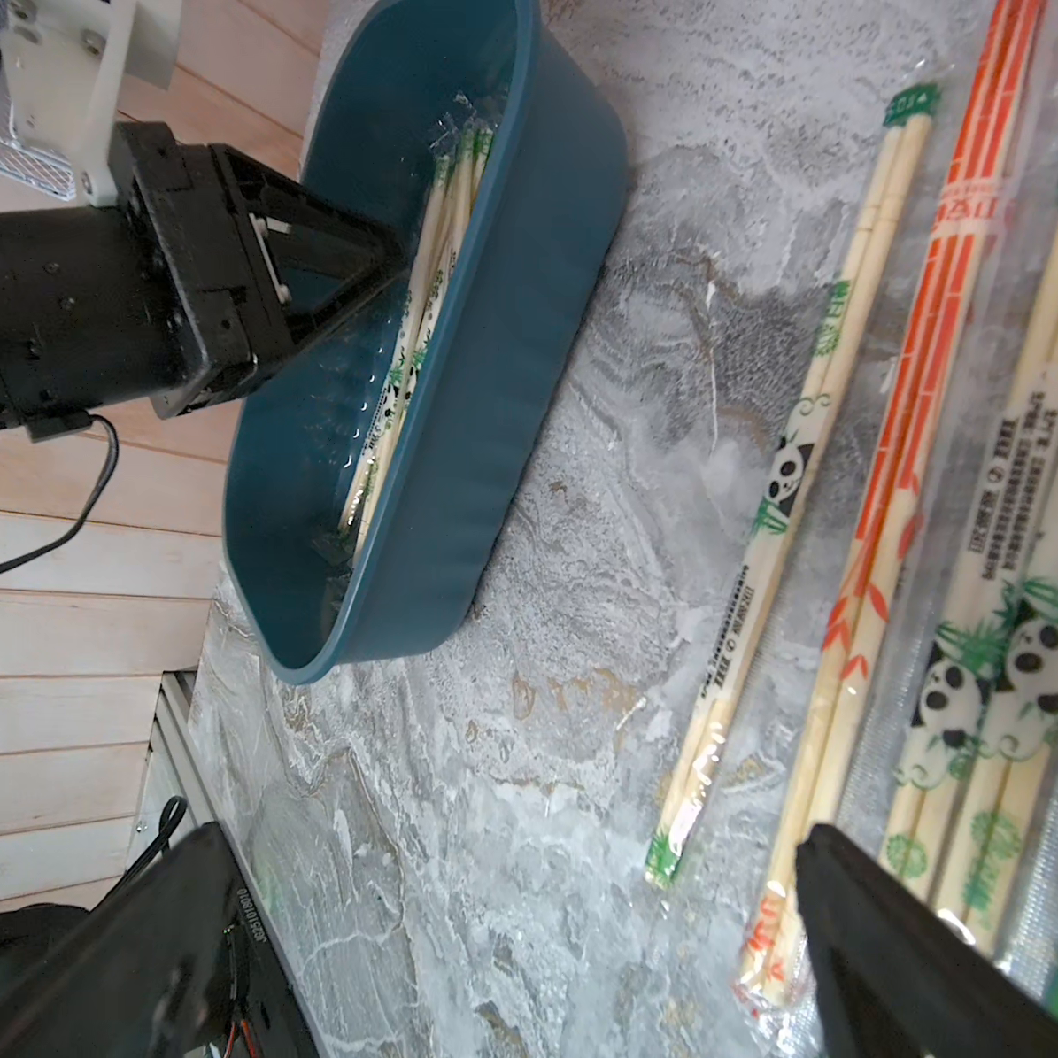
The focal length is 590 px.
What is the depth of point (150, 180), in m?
0.17
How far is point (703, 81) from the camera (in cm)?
19.7
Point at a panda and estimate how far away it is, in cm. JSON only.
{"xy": [1043, 654], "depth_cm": 11.5}
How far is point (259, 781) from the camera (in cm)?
39.9
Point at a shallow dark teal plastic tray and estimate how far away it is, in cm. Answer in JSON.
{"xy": [429, 50], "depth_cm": 25.2}
